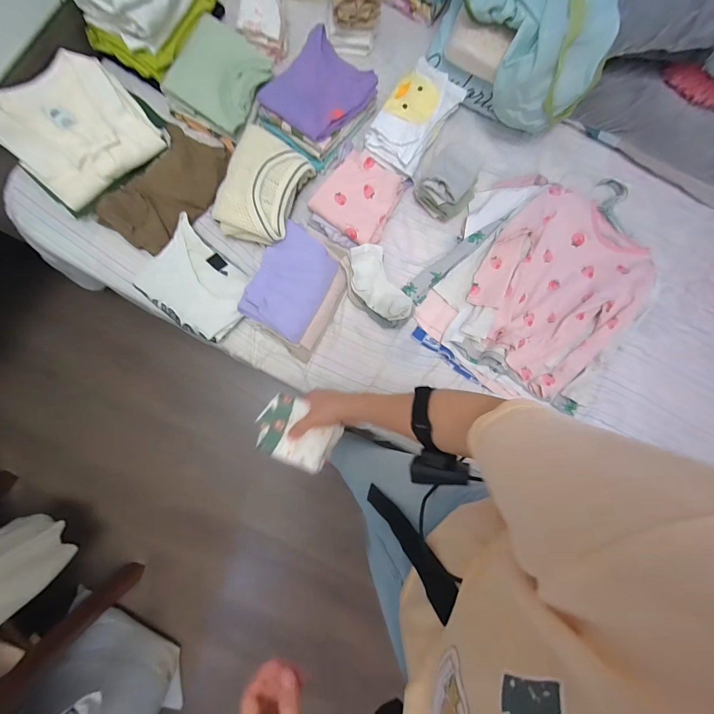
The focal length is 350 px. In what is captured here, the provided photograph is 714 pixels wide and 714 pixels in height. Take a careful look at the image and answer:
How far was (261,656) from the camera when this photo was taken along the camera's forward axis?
120.0 centimetres

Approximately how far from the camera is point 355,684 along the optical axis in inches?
44.93

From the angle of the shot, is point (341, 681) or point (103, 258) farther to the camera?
point (341, 681)

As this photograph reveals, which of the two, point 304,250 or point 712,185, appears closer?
point 304,250

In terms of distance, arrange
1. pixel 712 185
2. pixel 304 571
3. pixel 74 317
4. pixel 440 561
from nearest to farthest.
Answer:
1. pixel 440 561
2. pixel 712 185
3. pixel 74 317
4. pixel 304 571

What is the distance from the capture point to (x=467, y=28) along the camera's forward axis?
67.5 cm

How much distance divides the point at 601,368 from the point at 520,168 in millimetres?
511

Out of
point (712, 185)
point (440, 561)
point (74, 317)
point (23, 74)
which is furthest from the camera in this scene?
point (74, 317)

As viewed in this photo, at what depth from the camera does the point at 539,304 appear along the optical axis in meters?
0.787

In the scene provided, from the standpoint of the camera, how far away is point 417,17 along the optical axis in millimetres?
820

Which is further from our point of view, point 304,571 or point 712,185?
point 304,571

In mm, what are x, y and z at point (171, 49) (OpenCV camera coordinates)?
(-365, -604, 684)

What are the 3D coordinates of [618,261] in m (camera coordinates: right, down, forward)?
(0.580, -0.211, 0.772)

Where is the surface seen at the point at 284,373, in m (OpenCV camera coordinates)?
(-0.161, 0.036, 0.770)

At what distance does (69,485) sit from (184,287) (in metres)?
0.964

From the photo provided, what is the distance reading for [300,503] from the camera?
1.331 meters

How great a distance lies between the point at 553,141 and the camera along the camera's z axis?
846 millimetres

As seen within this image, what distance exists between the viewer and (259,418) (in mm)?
537

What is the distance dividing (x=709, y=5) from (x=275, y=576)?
1.820m

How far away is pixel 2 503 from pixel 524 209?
168.0 cm

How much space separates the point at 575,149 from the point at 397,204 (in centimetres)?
47.0

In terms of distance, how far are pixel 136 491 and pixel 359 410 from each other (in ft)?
3.656

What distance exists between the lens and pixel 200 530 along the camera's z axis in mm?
1285
